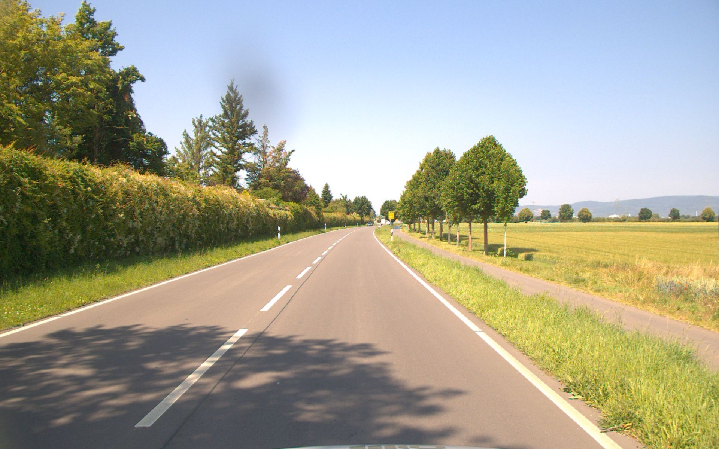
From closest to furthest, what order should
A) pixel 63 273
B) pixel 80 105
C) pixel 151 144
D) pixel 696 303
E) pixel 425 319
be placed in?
pixel 425 319, pixel 63 273, pixel 696 303, pixel 80 105, pixel 151 144

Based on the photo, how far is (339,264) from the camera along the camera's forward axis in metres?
21.8

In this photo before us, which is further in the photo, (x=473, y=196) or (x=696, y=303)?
(x=473, y=196)

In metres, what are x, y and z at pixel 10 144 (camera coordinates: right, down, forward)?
(-8.82, -1.80, 15.03)

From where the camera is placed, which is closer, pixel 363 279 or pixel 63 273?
pixel 63 273

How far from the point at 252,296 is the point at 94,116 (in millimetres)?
18502

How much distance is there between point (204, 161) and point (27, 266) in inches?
2275

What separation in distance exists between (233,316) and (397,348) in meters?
3.45

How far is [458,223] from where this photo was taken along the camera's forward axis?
6348 cm

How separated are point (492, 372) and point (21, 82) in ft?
72.4

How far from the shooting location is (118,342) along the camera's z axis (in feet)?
25.7

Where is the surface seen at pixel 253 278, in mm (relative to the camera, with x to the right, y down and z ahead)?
(-3042, 1496, 16484)

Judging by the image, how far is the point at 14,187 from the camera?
43.3 feet

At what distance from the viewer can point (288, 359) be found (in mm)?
6730

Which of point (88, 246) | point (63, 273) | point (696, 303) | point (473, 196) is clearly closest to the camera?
point (63, 273)

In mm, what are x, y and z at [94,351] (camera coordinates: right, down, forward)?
(-3299, 1511, 7352)

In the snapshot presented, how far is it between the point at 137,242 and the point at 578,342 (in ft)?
56.9

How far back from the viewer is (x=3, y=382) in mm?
5845

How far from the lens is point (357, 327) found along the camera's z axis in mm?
8921

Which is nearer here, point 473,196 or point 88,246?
point 88,246

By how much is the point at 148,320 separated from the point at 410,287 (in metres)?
6.59

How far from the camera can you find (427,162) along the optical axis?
76293 millimetres

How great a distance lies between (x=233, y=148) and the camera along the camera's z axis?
67.3 metres
